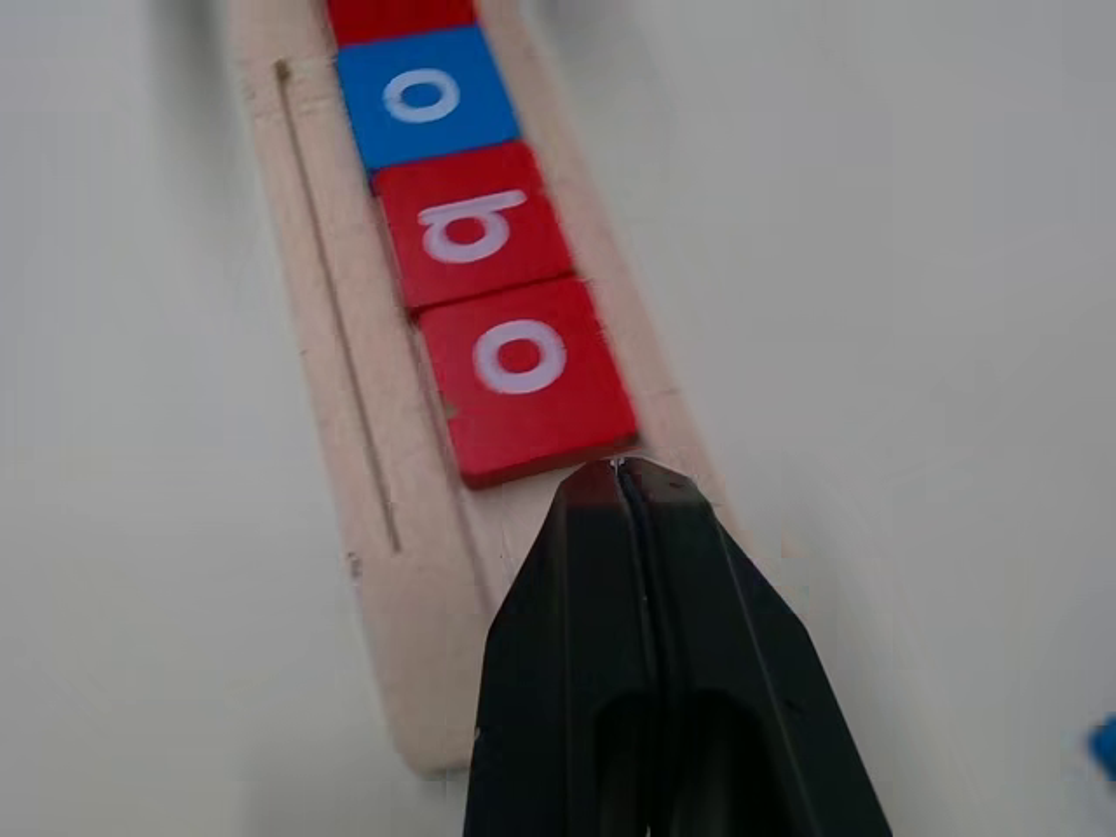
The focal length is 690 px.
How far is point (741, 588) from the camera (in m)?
0.07
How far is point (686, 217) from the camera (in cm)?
13.5
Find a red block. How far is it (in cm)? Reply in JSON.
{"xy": [525, 370], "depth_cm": 11.4}
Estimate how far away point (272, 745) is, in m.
0.10
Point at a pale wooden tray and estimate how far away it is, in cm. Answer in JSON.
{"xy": [436, 548], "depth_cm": 10.7}
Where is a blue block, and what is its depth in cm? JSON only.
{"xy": [424, 95], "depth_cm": 13.4}
